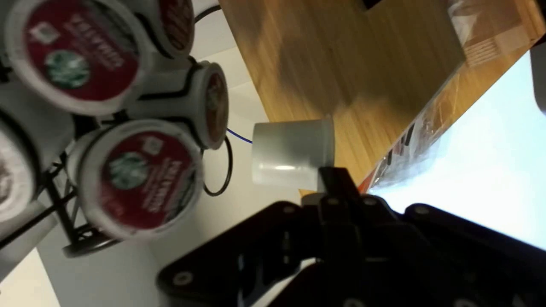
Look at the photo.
Question: What is the true 3D distance from the wooden stand at (298, 55) to the cup at (290, 153), in metres? No need to be exact. Tell me briefly.
Answer: Around 0.11 m.

Question: Any idea how wide the cup is, in metres? No need to be exact. Tell me briefly.
Answer: Maybe 0.05 m.

Question: Compute the depth of the wooden stand in camera coordinates. In metres, please. No need to be exact. Tell me briefly.
Answer: Approximately 0.26 m.

